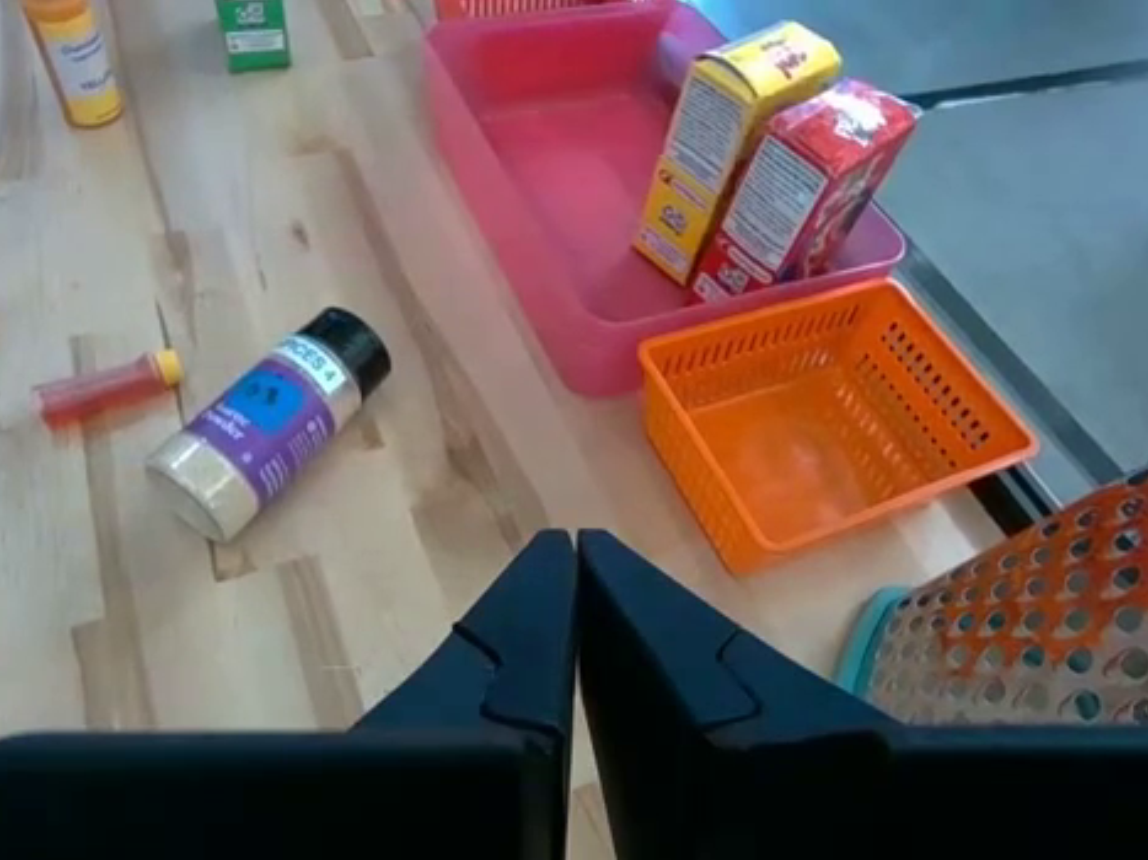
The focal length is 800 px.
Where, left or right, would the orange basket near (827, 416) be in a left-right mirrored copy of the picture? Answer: Left
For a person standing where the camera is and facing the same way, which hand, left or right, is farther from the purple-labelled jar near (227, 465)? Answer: Right
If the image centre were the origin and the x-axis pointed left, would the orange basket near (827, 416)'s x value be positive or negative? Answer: Negative
